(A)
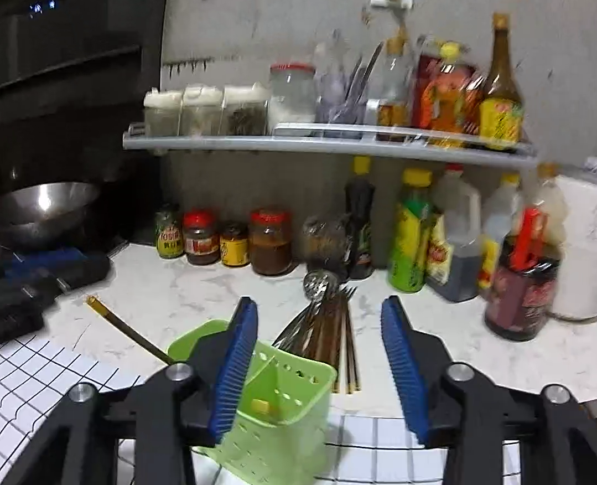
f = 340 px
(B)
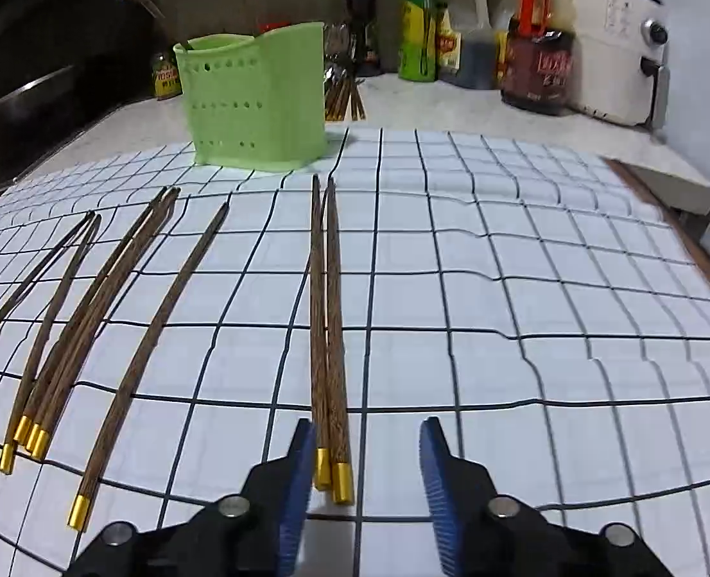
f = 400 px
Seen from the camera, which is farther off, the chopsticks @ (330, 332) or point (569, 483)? The chopsticks @ (330, 332).
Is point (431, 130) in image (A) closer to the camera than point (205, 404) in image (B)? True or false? False.
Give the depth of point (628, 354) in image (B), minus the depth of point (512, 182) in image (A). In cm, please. -38.5 cm.
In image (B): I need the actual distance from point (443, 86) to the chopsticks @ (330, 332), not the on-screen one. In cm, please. ~65.8 cm.
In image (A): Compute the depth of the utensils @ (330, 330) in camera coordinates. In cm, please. ~53.3 cm.
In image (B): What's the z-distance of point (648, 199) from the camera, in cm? ~34.0 cm.
